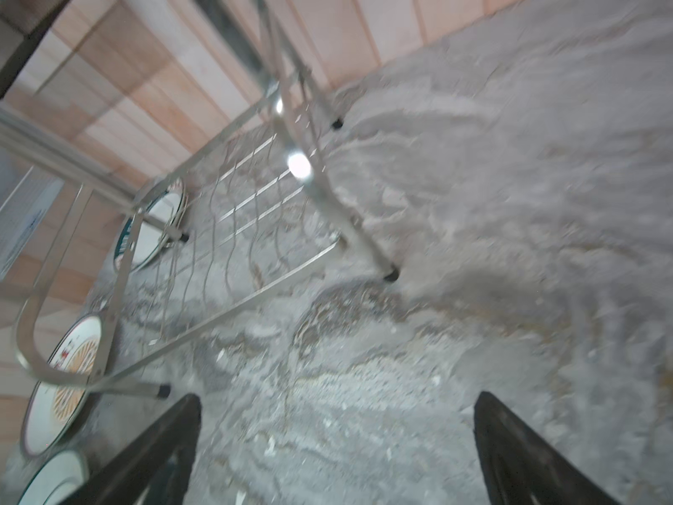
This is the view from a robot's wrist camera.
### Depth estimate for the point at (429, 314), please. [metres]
Around 0.226 metres

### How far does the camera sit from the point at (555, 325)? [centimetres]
Around 18.2 centimetres

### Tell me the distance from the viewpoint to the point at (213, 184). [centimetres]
Around 52.2 centimetres

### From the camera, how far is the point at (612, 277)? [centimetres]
Around 17.6 centimetres

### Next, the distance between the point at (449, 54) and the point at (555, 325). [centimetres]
Around 30.7 centimetres

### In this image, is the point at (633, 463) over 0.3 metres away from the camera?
No

